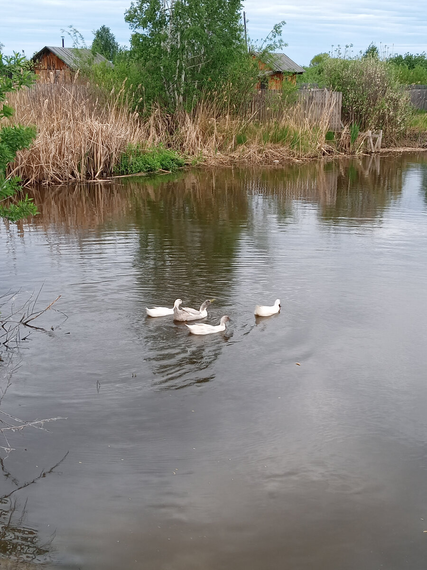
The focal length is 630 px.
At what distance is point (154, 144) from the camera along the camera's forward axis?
19297 mm

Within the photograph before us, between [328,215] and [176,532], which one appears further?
[328,215]

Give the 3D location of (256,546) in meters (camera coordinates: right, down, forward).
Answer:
(0.24, 1.45, 3.47)

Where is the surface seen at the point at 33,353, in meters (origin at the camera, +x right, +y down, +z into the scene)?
(-1.69, 0.64, 5.88)

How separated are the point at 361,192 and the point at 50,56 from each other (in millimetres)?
40284

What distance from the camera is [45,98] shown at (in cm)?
1661

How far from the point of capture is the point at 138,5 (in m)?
20.3

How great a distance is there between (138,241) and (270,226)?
260cm

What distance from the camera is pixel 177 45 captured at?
20375mm

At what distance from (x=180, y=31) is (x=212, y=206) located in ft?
31.5

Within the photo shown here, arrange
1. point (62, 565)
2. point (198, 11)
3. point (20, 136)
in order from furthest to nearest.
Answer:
point (198, 11)
point (20, 136)
point (62, 565)

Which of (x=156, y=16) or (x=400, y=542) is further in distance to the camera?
(x=156, y=16)

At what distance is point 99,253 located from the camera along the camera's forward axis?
9.31 meters

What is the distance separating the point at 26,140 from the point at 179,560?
3892 millimetres

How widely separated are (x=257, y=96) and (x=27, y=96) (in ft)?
31.5

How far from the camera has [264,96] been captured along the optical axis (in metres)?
23.4

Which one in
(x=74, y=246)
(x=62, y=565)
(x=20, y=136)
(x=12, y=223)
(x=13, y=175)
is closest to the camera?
(x=62, y=565)

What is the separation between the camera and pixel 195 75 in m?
21.1

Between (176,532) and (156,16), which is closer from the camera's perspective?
(176,532)

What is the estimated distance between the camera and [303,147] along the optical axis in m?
22.5

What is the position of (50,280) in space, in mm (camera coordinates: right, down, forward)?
(-2070, -51, 7941)

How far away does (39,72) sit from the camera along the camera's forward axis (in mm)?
23625

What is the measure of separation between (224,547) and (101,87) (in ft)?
58.8
